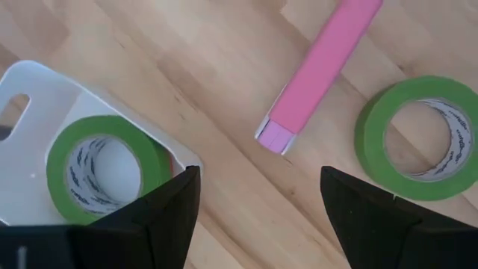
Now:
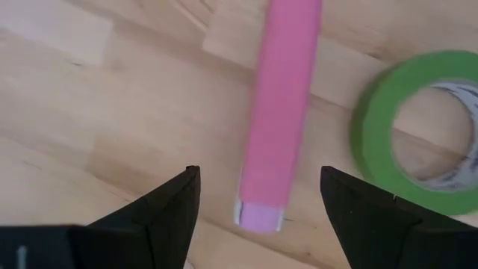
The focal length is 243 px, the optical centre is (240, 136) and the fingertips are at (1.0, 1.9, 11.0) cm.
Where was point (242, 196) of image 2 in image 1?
[271, 116]
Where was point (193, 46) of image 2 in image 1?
[274, 7]
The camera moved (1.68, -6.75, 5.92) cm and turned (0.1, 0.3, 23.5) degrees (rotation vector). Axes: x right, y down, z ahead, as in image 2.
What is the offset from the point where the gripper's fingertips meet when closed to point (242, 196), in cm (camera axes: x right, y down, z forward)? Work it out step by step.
Match in image 1: (271, 116)
Lens distortion: small
Corrected for the turn = (271, 116) rotated by (-0.1, -0.3, -23.5) degrees = (259, 106)
Parallax in y = 106 - 196 = -90 px
Pixels from centre = 106 - 136 = -30 px
Depth = (focal length × move down - pixels from centre × move ahead) / parallax = (243 × (-6.75) - (-30) × 5.92) / (-90) = (-1640.25 - (-177.6)) / (-90) = -1462.65 / (-90) = 16.3 cm
Right of the camera = (x - centre x) × depth / focal length = (242 - 240) × 16.3 / 243 = 0.1 cm
Down from the camera = (y - centre y) × depth / focal length = (196 - 136) × 16.3 / 243 = 4.0 cm
Offset = (right, down, depth) - fingertips = (0.1, 4.0, 16.3) - (1.0, 1.9, 11.0) = (-0.9, 2.1, 5.3) cm
If I closed now, would that point be between the fingertips? no
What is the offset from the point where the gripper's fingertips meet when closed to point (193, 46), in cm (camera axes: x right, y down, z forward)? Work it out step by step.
Match in image 1: (274, 7)
Lens distortion: small
Corrected for the turn = (274, 7) rotated by (-0.1, -0.3, -23.5) degrees = (219, 5)
Parallax in y = 5 - 46 = -41 px
Pixels from centre = 5 - 136 = -131 px
Depth = (focal length × move down - pixels from centre × move ahead) / parallax = (243 × (-6.75) - (-131) × 5.92) / (-41) = (-1640.25 - (-775.52)) / (-41) = -864.73 / (-41) = 21.1 cm
Right of the camera = (x - centre x) × depth / focal length = (193 - 240) × 21.1 / 243 = -4.1 cm
Down from the camera = (y - centre y) × depth / focal length = (46 - 136) × 21.1 / 243 = -7.8 cm
Offset = (right, down, depth) - fingertips = (-4.1, -7.8, 21.1) - (1.0, 1.9, 11.0) = (-5.1, -9.7, 10.1) cm
If I closed now, would that point be between the fingertips? no
